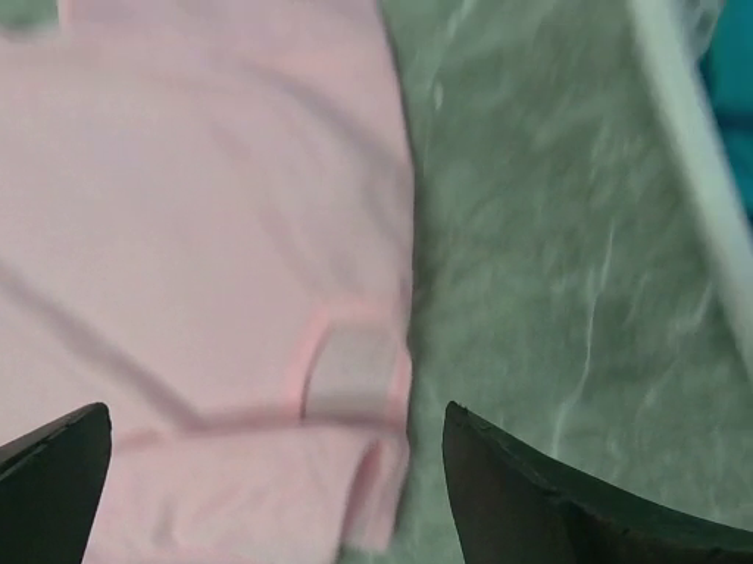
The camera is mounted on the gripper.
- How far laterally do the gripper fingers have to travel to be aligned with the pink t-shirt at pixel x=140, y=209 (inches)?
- Left by 3.2 in.
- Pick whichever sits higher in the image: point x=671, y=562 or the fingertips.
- The fingertips.
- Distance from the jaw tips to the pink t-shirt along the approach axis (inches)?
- 7.1 in.
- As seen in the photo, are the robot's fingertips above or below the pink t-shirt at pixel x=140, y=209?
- Below.
